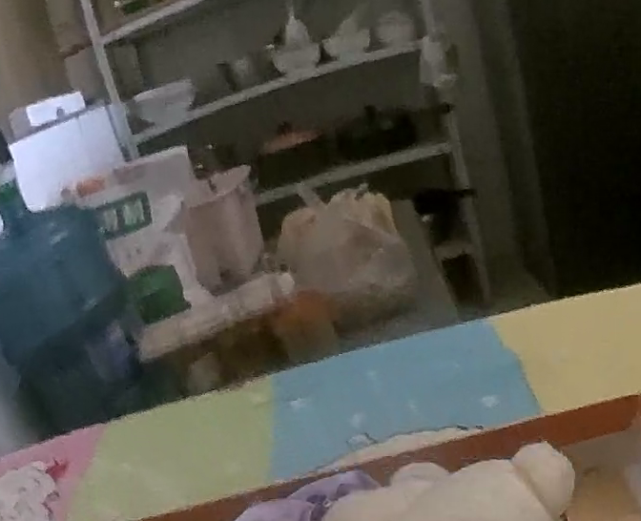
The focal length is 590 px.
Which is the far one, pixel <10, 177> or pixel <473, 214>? pixel <473, 214>
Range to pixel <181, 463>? 0.30 m
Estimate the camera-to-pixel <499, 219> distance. 2.07 m
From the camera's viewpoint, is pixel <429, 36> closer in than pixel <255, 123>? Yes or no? yes
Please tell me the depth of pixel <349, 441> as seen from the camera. 0.27 m
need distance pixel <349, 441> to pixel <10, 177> 0.89 m
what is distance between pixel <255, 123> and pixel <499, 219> 0.94 m
